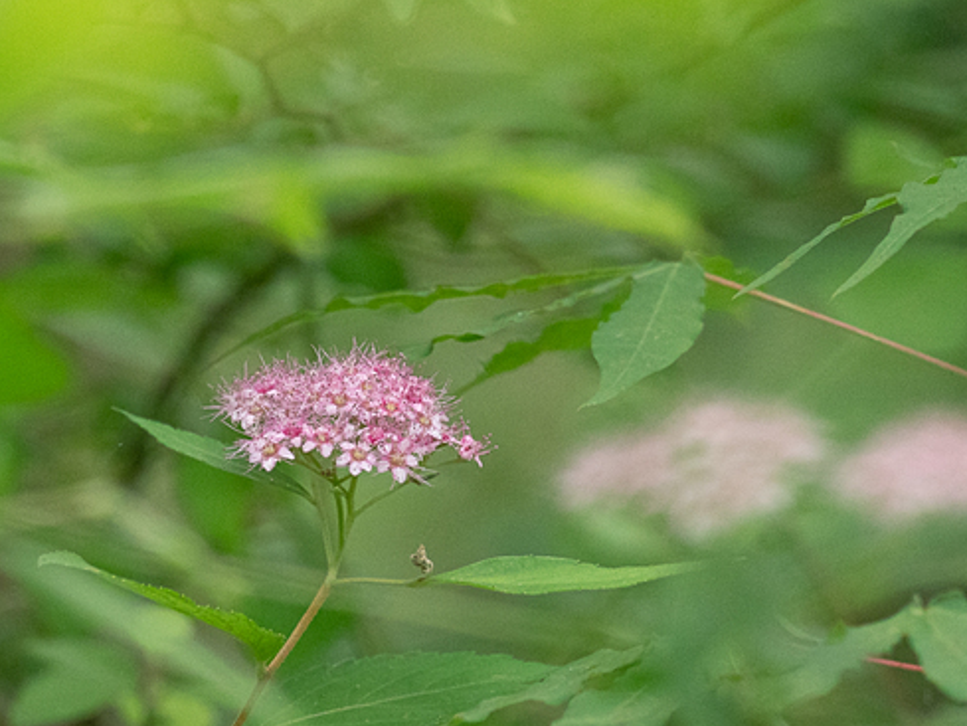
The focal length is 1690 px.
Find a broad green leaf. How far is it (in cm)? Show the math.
Location: (436, 295)
Endpoints: (222, 355), (633, 268)
Apparent size = √((633 − 222)² + (355 − 268)²) = 420 px
Real size ≈ 7.8 cm
Distance from the camera = focal length × real size ÷ apparent size = 1690 × 7.8 ÷ 420 = 31.4 cm
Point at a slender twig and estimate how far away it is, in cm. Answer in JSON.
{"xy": [942, 364], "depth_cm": 30.5}
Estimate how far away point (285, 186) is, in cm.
19.8
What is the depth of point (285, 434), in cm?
28.6
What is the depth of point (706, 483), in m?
0.43
